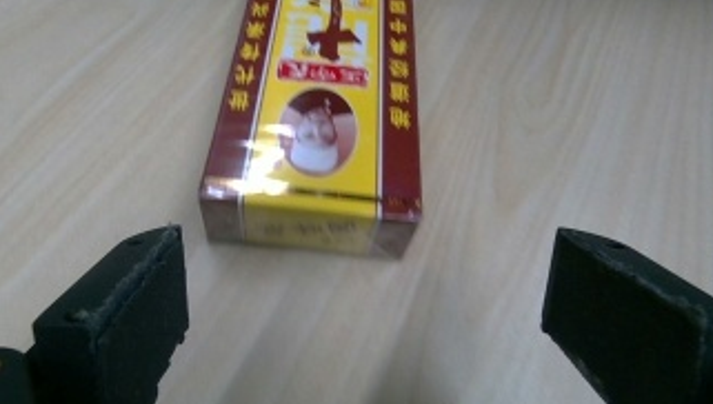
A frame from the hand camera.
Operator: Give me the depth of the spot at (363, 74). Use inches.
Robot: The depth is 6.0 in.
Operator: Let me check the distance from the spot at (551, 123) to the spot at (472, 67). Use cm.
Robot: Around 3.9 cm.
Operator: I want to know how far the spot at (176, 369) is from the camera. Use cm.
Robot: The camera is 12.2 cm from the spot at (176, 369).
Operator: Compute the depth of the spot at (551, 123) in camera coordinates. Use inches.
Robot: Roughly 7.5 in from the viewpoint.
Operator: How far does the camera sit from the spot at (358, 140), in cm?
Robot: 13.8 cm or so.
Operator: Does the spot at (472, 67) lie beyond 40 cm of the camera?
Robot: No.
